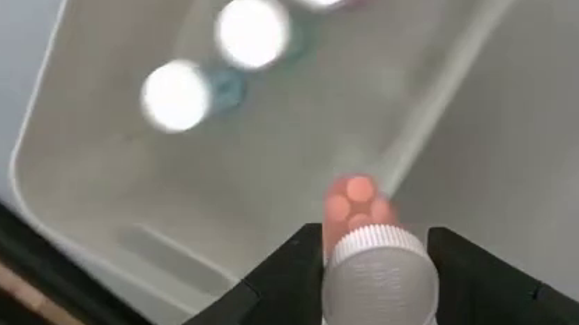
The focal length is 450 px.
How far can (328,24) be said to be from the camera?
0.22 metres

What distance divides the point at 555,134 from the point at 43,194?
23.4 centimetres

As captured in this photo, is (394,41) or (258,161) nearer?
(394,41)

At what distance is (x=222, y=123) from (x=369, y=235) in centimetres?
16.3

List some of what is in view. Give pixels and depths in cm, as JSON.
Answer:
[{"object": "small white-capped bottle", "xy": [374, 288], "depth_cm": 9.4}]

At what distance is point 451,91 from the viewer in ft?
0.71

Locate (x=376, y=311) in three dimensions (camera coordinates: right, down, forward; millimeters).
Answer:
(19, 32, 95)

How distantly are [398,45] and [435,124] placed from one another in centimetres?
4.4

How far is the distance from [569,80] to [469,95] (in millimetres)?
48

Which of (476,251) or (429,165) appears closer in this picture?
(476,251)

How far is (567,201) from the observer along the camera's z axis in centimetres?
21.6

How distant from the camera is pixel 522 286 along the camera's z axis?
0.07 meters

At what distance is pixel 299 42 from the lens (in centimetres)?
22.3

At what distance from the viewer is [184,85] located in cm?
18.2

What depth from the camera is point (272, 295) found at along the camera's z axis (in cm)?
7.1

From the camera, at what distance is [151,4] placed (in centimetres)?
20.8

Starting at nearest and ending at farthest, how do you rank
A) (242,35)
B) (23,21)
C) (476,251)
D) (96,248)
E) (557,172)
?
1. (476,251)
2. (242,35)
3. (96,248)
4. (557,172)
5. (23,21)

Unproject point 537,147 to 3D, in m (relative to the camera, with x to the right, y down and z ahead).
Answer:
(0.124, -0.008, 0.214)
